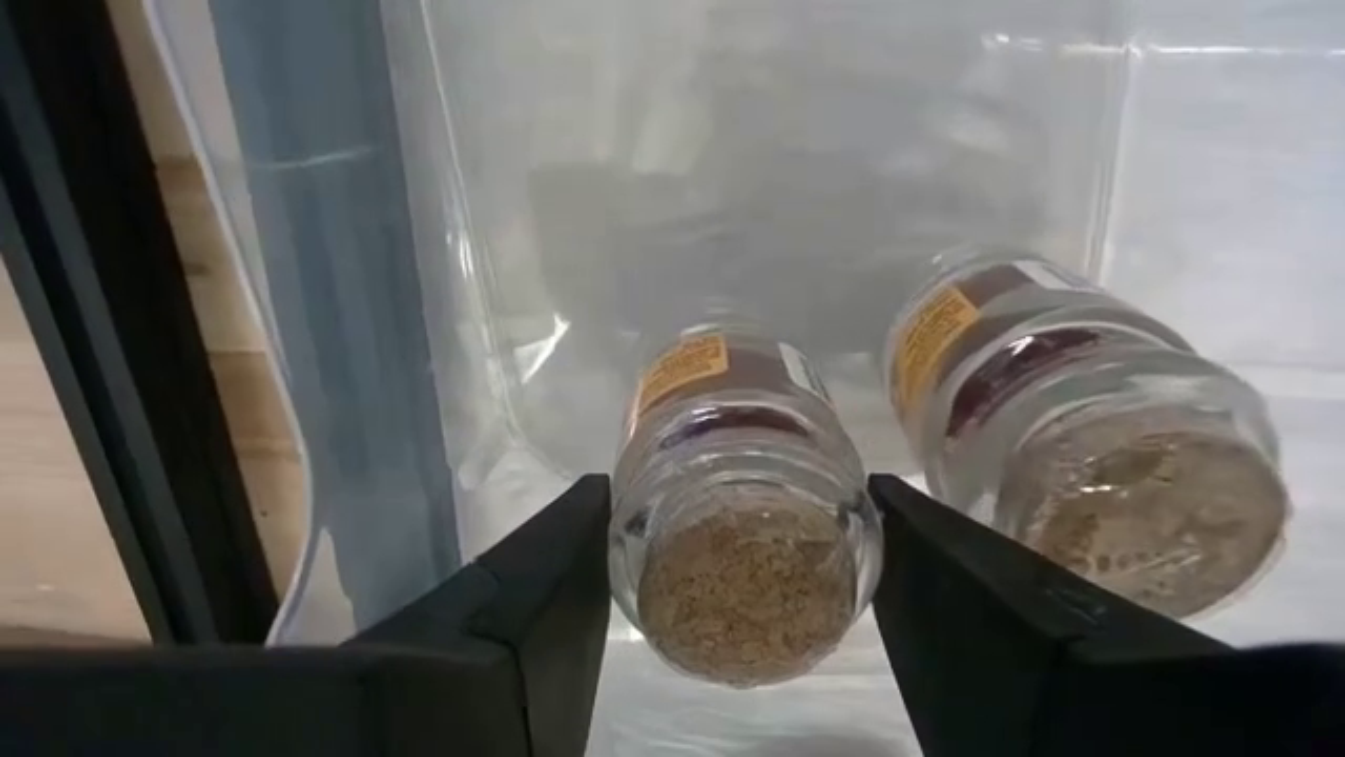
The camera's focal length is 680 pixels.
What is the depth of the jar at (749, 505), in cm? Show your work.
True span: about 3.3 cm
Endpoints: (612, 505), (873, 505)
Span in pixels = 873 - 612 = 261 px
Distance = focal length * true span / span in pixels = 680 * 3.3 / 261 = 8.6 cm
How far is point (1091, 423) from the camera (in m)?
0.08
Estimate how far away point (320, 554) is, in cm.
15.8
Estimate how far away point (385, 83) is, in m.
0.13
